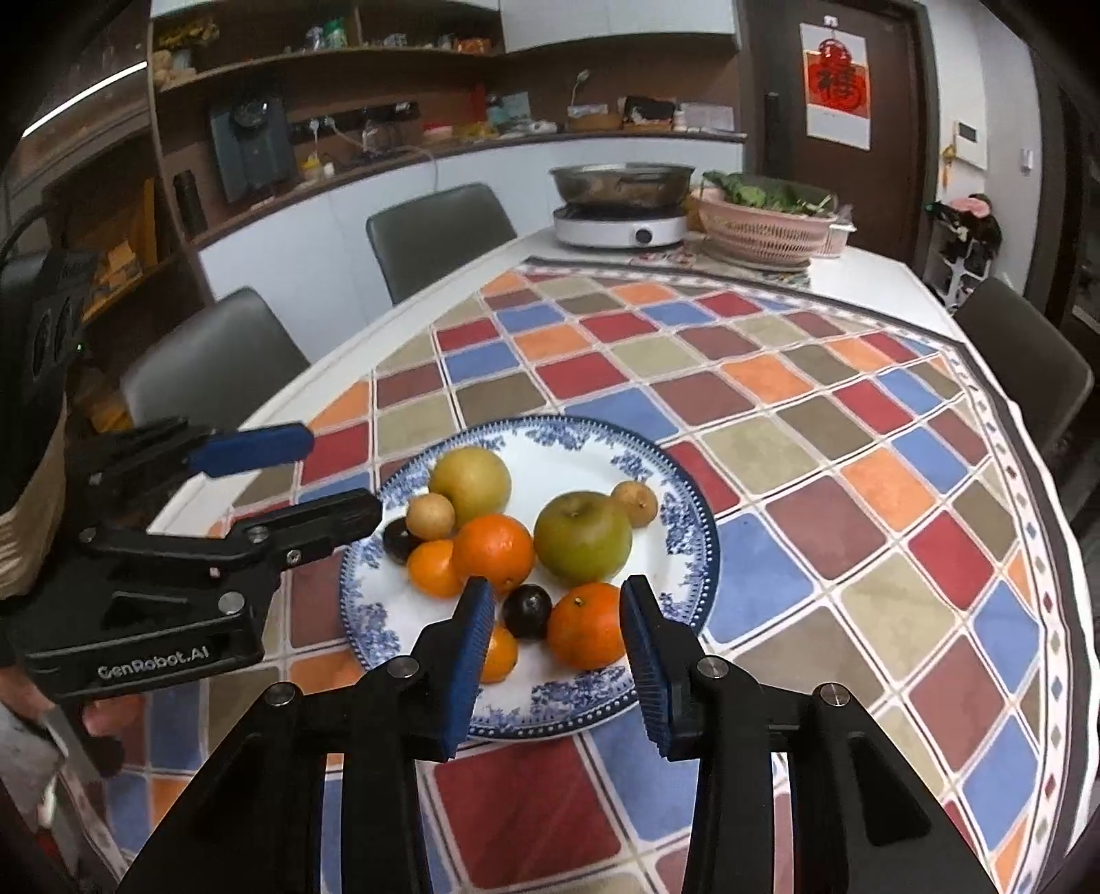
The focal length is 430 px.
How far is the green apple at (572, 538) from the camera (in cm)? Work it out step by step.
Real size ≈ 4.7 cm
Endpoints: (535, 546), (631, 527)
Size in pixels = √((631 - 535)² + (546 - 527)²) = 98 px
Distance from the camera = focal length × real size / size in pixels = 430 × 4.7 / 98 = 20.6 cm
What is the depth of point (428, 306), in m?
0.550
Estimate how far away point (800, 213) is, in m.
0.495
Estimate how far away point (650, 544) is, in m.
0.230
